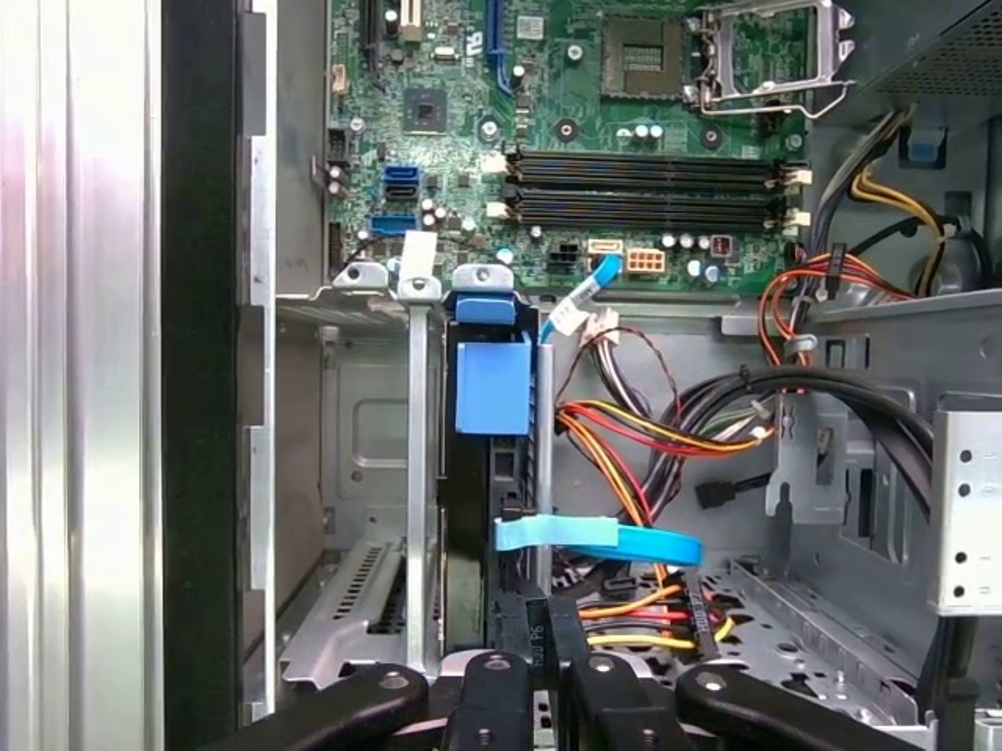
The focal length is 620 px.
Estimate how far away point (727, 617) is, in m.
0.28
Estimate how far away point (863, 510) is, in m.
0.33
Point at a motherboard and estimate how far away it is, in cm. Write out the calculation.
Position in the image: (529, 132)
Opposite edges: (328, 143), (802, 147)
Size in pixels = √((802 - 328)² + (147 - 143)²) = 474 px
Actual size ≈ 24.0 cm
Distance from the camera = focal length × actual size / size in pixels = 620 × 24.0 / 474 = 31.4 cm
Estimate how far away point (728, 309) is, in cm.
32.9
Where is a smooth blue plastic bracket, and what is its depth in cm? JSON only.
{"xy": [589, 535], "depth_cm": 17.0}
